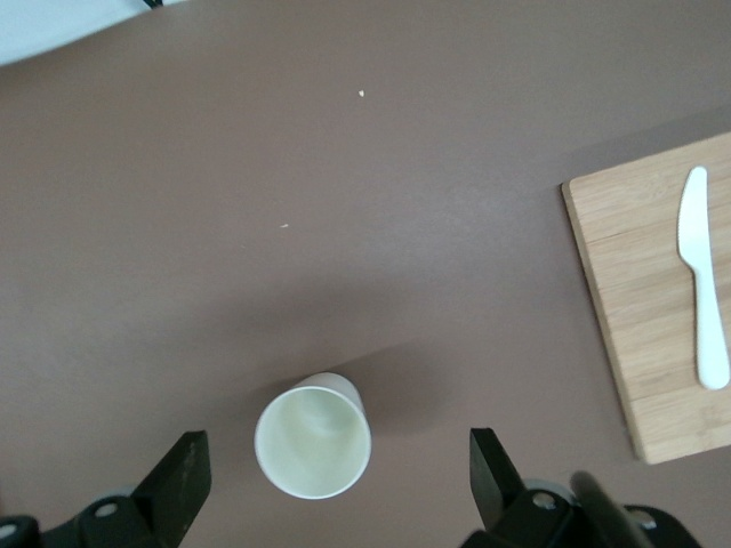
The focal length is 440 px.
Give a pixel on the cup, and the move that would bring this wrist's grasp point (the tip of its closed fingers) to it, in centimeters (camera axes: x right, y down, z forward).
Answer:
(313, 442), offset (-3.3, 7.4, 19.1)

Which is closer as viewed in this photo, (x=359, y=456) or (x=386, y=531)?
(x=359, y=456)

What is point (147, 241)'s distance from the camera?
0.375 m

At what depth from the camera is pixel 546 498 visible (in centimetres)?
10.3

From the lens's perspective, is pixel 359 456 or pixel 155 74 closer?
pixel 359 456

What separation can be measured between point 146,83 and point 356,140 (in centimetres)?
18.6

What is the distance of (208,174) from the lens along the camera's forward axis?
372 millimetres

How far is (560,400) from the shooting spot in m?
0.364

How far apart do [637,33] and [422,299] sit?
0.279 m

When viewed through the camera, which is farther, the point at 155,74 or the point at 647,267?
the point at 155,74

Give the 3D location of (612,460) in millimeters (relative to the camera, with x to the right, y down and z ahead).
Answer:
(203, 153, 363)

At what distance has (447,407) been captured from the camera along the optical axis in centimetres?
36.8

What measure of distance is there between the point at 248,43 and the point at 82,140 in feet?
0.539

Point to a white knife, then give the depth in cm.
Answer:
(703,285), 34.0 cm

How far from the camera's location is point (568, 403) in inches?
14.33

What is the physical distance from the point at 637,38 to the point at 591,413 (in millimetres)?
310

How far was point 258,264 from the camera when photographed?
1.219 feet

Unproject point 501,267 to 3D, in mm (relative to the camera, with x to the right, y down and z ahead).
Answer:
(110, -7, 364)

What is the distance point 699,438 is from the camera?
347 mm
